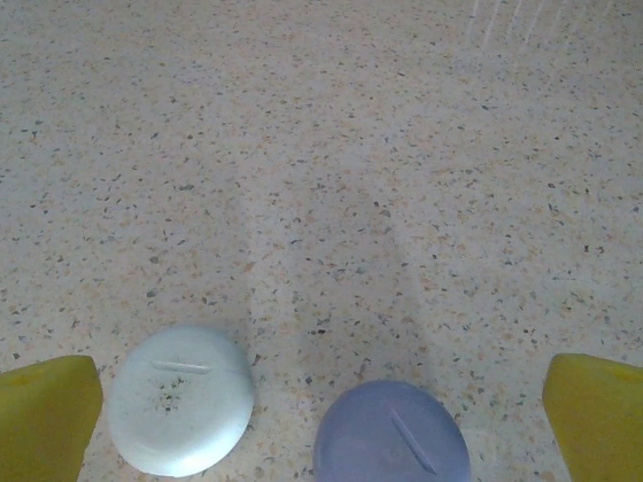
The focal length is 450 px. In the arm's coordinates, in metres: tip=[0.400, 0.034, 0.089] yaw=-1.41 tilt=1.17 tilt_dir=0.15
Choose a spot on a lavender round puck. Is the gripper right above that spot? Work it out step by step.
Lavender round puck: at (393, 438)
Going straight down, the gripper lands at: (315, 449)
Offset right in the image ≈ 0.025 m
Offset up in the image ≈ 0.003 m
Image right, in the arm's axes = (cos(yaw), sin(yaw)) = (cos(-1.41), sin(-1.41)) = (0.160, -0.987)
Image up, in the arm's axes = (-sin(yaw), cos(yaw)) = (0.987, 0.160)
Move = offset right × image right + offset up × image up = 0.025 × (0.160, -0.987) + 0.003 × (0.987, 0.160) = (0.007, -0.024) m
Goal = tip + move = (0.400, 0.034) + (0.007, -0.024) = (0.407, 0.010) m
Distance to move = √(0.007² + (-0.024)²) = 0.025 m
Lined up (within 0.02 m)? 0.025 ≥ 0.02, so no
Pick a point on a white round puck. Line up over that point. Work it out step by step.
White round puck: at (180, 413)
Going straight down, the gripper lands at: (315, 449)
Offset right in the image ≈ -0.043 m
Offset up in the image ≈ 0.010 m
Image right, in the arm's axes = (cos(yaw), sin(yaw)) = (cos(-1.41), sin(-1.41)) = (0.160, -0.987)
Image up, in the arm's axes = (-sin(yaw), cos(yaw)) = (0.987, 0.160)
Move = offset right × image right + offset up × image up = -0.043 × (0.160, -0.987) + 0.010 × (0.987, 0.160) = (0.003, 0.044) m
Goal = tip + move = (0.400, 0.034) + (0.003, 0.044) = (0.403, 0.078) m
Distance to move = √(0.003² + 0.044²) = 0.044 m
Lined up before the move (within 0.02 m)? 0.044 ≥ 0.02, so no
